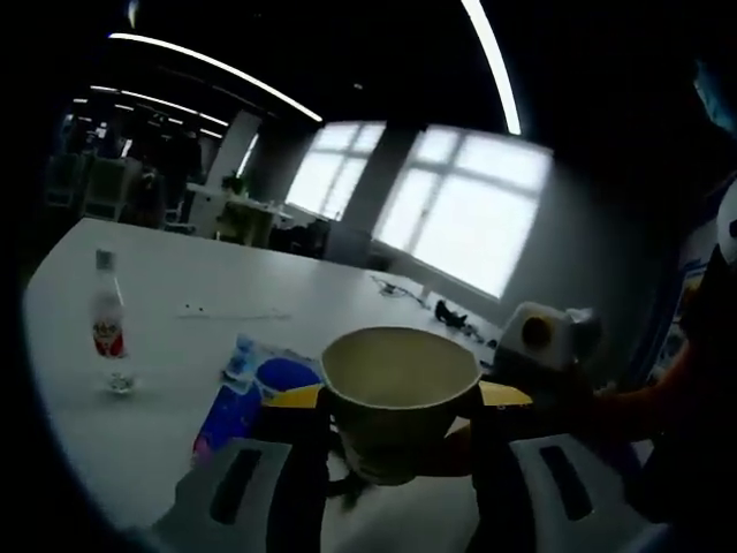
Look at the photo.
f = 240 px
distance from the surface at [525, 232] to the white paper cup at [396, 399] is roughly 2.47 m
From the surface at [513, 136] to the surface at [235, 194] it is 3.65 m.
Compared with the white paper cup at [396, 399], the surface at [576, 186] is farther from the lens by 1.71 m.
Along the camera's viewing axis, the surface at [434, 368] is 0.14 m out.
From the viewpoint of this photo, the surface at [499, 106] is 2.18 m away.
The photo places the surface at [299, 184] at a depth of 3.96 m.
